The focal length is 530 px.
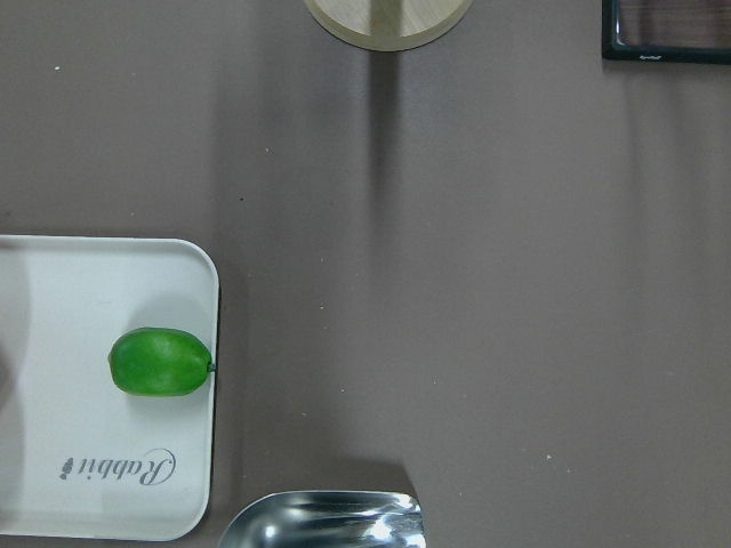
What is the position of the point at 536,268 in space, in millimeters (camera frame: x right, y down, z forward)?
(130, -3, 406)

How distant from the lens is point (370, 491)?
38.2 cm

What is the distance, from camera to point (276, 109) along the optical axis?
0.417 metres

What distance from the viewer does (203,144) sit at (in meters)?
0.416

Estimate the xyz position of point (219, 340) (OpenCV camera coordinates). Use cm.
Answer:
(-11.3, 5.3, 40.6)

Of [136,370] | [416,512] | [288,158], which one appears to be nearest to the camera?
[136,370]

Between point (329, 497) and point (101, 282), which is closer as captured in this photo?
point (329, 497)

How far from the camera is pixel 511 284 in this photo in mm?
405

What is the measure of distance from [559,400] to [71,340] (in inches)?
14.78

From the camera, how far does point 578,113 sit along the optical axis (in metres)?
0.413

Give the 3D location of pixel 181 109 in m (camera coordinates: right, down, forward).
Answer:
(-0.147, -0.129, 0.418)

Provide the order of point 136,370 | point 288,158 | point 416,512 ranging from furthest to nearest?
point 288,158, point 416,512, point 136,370

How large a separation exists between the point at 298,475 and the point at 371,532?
67 mm

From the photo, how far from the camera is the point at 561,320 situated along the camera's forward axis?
40.3 centimetres

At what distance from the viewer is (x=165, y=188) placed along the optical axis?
1.359 feet

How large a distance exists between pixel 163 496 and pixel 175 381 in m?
0.103

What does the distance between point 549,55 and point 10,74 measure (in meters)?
0.430

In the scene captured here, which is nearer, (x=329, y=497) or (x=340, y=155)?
(x=329, y=497)

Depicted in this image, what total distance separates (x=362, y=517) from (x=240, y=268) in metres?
0.205

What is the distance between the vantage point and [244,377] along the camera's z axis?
0.404 metres

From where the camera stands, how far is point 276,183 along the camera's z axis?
0.413 metres

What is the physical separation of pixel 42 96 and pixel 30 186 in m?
0.073

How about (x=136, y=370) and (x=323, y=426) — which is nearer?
(x=136, y=370)
